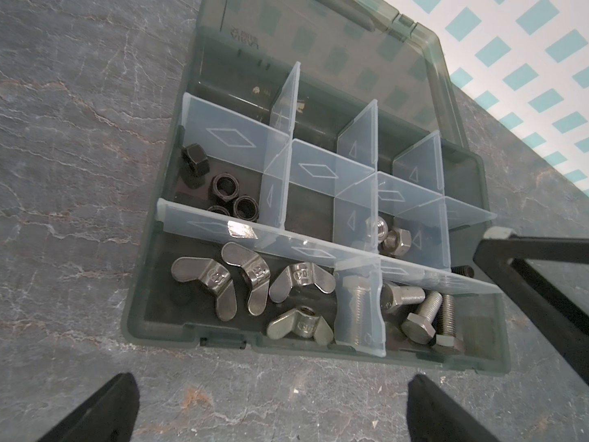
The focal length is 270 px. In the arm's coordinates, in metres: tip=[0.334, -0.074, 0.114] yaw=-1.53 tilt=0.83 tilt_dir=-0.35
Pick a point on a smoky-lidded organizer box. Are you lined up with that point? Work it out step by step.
Smoky-lidded organizer box: pixel (316, 107)
Spot straight below the gripper: (206, 357)
Offset right in the picture ≈ 0.082 m
Offset up in the picture ≈ 0.194 m
Picture right, in the arm's axes = (cos(yaw), sin(yaw)) = (cos(-1.53), sin(-1.53)) = (0.041, -0.999)
Picture up, in the arm's axes = (-sin(yaw), cos(yaw)) = (0.999, 0.041)
Move = offset right × picture right + offset up × picture up = 0.082 × (0.041, -0.999) + 0.194 × (0.999, 0.041) = (0.197, -0.074) m
New position = tip + move = (0.334, -0.074) + (0.197, -0.074) = (0.531, -0.148) m
Distance to move = √(0.197² + (-0.074)²) = 0.210 m
Lined up (within 0.02 m)? 0.210 ≥ 0.02, so no
